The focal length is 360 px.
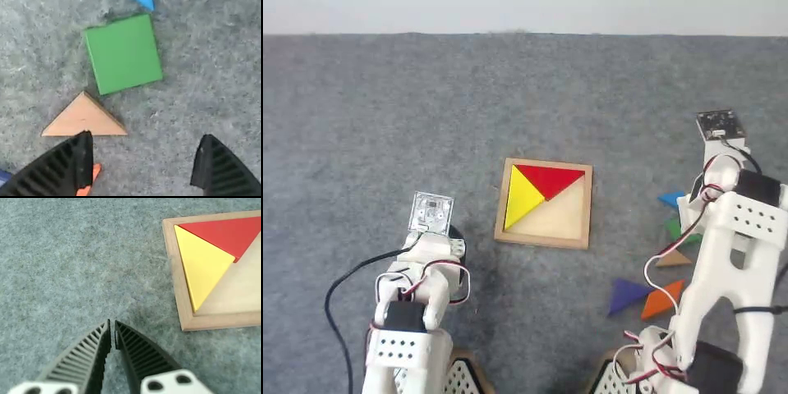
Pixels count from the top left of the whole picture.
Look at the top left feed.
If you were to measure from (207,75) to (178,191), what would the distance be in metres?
0.075

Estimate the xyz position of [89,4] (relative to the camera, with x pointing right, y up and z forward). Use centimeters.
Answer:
(-2.2, 5.0, 18.8)

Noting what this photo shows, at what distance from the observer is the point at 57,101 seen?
20.2cm

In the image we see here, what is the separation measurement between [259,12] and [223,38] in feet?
0.079

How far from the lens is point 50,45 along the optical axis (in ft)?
0.630

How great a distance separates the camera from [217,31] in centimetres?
20.2

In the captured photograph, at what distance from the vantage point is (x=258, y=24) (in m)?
0.204

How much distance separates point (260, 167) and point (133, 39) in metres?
0.117

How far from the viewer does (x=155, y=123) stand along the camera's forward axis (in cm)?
21.4

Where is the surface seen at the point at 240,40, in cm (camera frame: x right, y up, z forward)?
(6.2, 3.2, 20.5)

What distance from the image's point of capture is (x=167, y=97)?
0.688 feet

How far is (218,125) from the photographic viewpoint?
21.9 centimetres

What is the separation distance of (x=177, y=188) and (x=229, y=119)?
53 millimetres

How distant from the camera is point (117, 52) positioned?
0.191 m
